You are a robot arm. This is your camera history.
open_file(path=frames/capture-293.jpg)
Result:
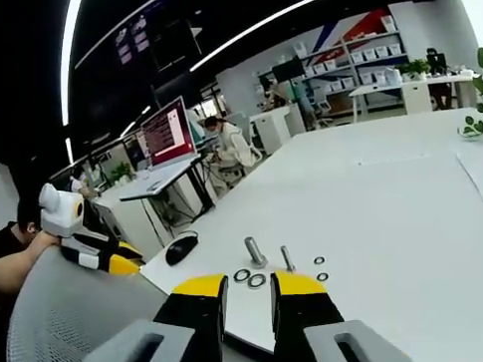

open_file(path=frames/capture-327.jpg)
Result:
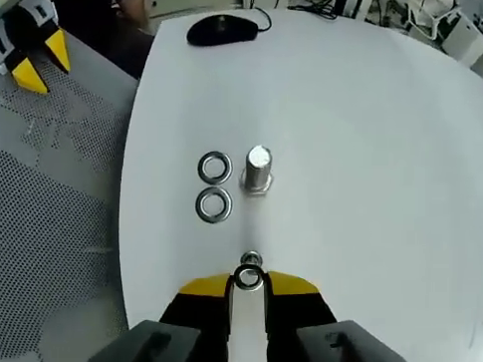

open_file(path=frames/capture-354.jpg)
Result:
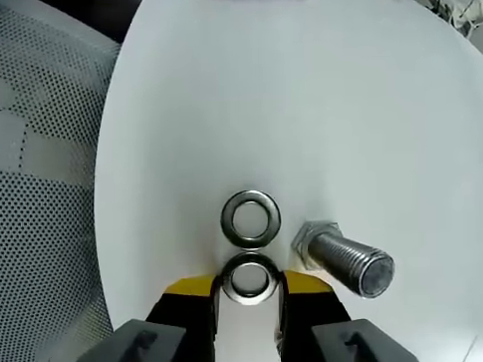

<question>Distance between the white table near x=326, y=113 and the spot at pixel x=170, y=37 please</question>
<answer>14.2cm</answer>
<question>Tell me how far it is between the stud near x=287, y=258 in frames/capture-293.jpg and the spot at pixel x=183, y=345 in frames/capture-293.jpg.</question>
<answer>30.9cm</answer>
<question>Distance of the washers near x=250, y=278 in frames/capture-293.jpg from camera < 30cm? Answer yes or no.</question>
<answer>No</answer>
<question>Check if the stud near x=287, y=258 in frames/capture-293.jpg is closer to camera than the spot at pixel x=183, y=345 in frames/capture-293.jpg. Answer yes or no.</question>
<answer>No</answer>
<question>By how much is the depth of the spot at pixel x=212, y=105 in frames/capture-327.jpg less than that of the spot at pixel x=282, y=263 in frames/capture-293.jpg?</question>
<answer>13.0cm</answer>
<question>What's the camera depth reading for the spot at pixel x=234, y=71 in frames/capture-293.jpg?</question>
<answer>483.0cm</answer>
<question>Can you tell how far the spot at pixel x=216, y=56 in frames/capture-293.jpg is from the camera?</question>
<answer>470.5cm</answer>
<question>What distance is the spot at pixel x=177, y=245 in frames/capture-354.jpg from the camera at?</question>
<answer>12.6cm</answer>
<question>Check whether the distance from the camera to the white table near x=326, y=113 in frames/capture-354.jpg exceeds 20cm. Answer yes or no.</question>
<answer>No</answer>
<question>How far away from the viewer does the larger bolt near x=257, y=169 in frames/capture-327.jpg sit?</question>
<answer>14.7cm</answer>
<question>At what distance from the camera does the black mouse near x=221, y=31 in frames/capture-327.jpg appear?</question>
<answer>25.9cm</answer>
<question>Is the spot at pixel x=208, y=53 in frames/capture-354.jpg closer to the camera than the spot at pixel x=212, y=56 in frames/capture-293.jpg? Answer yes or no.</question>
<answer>Yes</answer>
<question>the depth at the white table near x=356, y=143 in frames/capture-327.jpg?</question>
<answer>22.2cm</answer>
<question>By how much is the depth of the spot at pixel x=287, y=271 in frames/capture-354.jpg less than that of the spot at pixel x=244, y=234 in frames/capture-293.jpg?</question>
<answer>41.5cm</answer>
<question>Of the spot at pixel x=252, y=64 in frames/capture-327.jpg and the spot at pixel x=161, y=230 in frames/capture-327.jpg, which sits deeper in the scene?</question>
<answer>The spot at pixel x=252, y=64 in frames/capture-327.jpg</answer>
